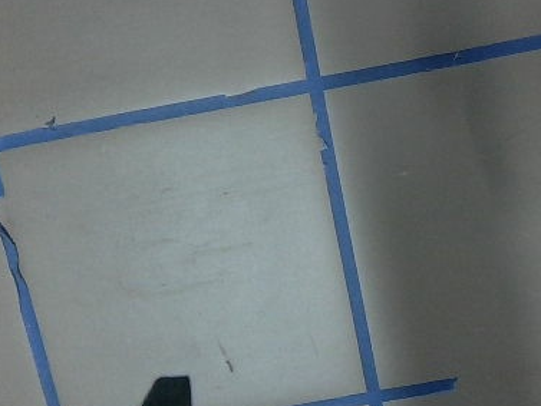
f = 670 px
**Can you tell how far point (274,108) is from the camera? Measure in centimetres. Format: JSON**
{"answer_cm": 46.7}

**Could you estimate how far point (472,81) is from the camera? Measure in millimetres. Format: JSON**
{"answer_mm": 449}

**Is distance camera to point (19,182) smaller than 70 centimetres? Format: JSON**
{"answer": true}

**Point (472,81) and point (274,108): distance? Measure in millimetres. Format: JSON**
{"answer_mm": 140}

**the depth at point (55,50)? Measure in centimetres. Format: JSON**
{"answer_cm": 47.4}

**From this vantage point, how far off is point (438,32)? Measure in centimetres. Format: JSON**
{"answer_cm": 44.5}

